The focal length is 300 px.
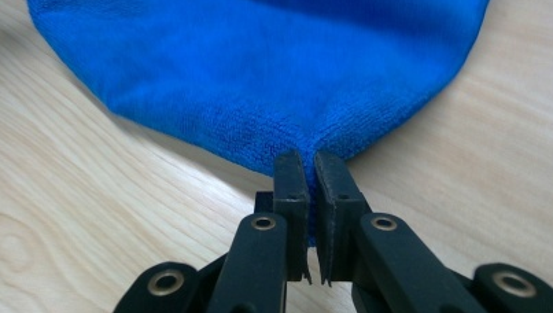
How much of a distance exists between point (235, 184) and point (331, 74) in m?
0.085

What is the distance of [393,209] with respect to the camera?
13.6cm

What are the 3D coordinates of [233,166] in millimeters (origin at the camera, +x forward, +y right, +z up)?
(156, -22, -5)

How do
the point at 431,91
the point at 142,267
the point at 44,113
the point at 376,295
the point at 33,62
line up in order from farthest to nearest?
the point at 33,62, the point at 44,113, the point at 431,91, the point at 142,267, the point at 376,295

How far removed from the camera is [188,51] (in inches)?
7.76

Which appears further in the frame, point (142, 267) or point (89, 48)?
point (89, 48)

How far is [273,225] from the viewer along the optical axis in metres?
0.071

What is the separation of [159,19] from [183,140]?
0.102 m

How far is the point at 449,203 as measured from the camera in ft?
0.440

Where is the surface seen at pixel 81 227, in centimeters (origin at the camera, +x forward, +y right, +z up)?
(14.8, -9.7, -3.5)

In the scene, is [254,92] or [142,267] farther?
[254,92]

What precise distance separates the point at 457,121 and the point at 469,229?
0.059 m

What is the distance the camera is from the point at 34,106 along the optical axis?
196 millimetres

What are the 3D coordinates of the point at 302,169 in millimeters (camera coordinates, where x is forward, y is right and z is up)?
(96, 8, -4)

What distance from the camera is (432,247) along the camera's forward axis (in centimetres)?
12.5

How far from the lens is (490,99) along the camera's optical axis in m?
0.160

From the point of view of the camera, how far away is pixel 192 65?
0.624 ft

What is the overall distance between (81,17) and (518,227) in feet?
0.952

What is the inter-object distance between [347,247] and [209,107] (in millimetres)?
107

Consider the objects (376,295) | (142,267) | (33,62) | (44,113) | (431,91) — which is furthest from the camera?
(33,62)

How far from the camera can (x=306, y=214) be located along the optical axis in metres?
0.078

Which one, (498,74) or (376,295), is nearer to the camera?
(376,295)

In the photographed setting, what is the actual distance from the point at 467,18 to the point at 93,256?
9.35 inches
